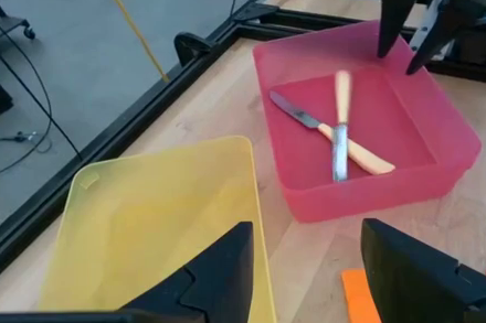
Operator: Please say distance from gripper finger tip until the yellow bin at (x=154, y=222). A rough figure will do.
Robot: 32 cm
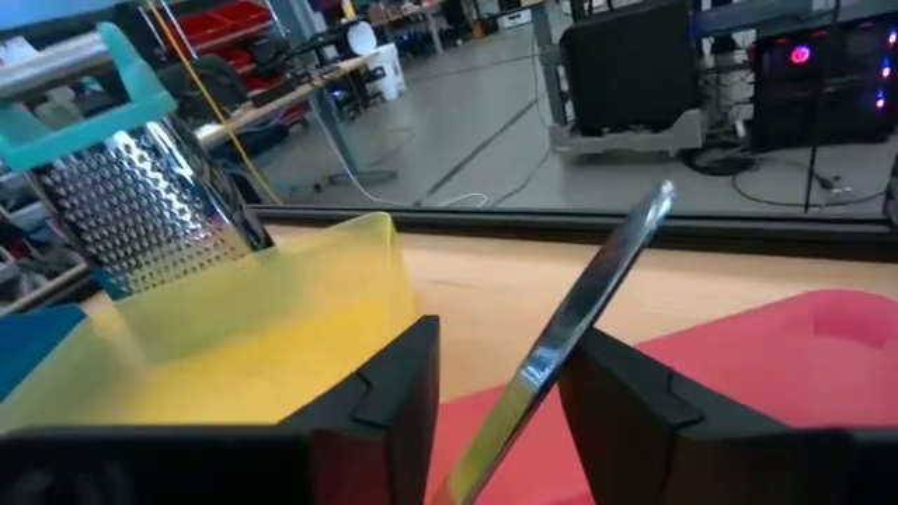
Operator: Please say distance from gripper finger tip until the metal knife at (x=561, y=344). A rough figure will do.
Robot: 3 cm
